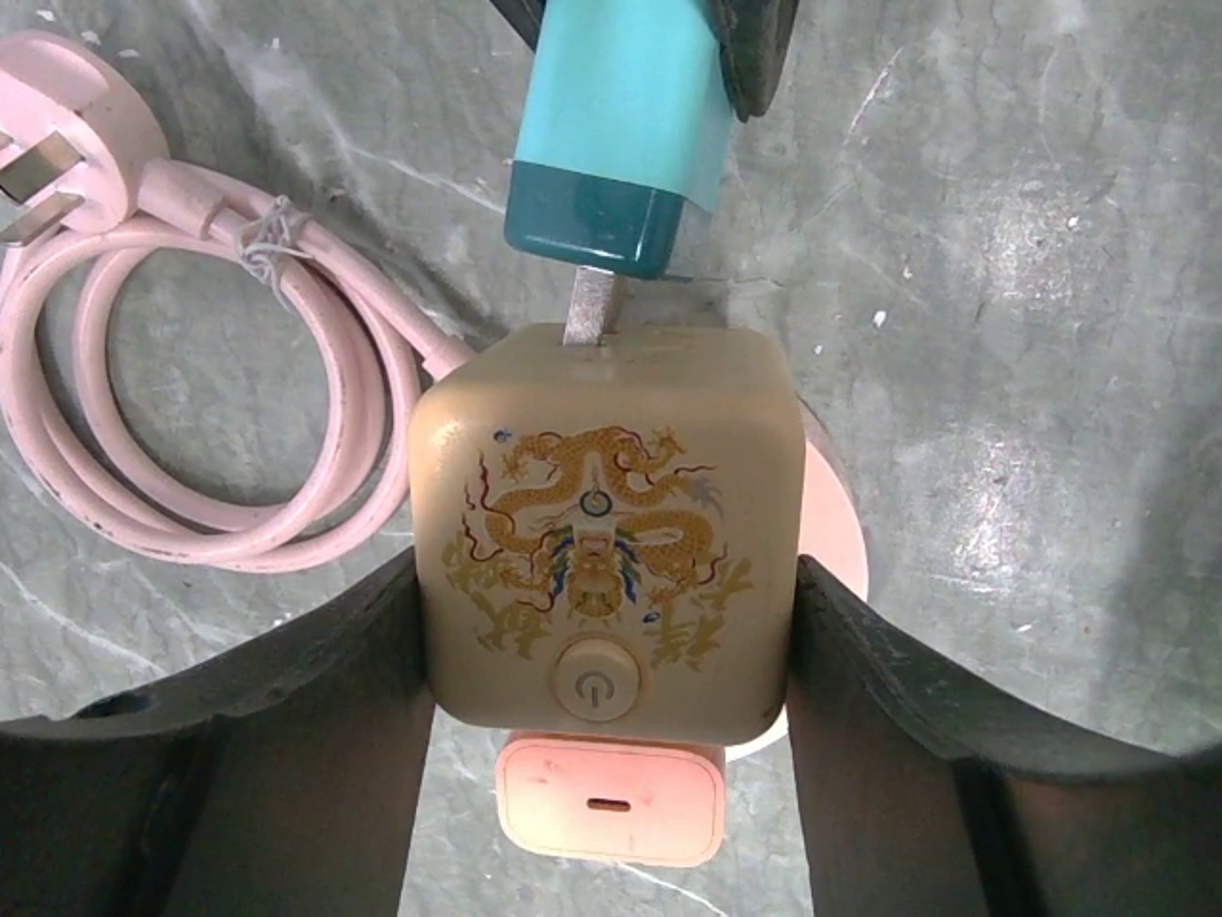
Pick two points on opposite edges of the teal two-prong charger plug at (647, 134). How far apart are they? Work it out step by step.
True size ≈ 3.1 cm
Opposite edges: (525, 110), (724, 150)
Size in pixels = √((724 − 525)² + (150 − 110)²) = 203 px
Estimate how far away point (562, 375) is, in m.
0.114
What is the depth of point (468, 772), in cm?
23.8
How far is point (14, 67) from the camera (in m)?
0.161
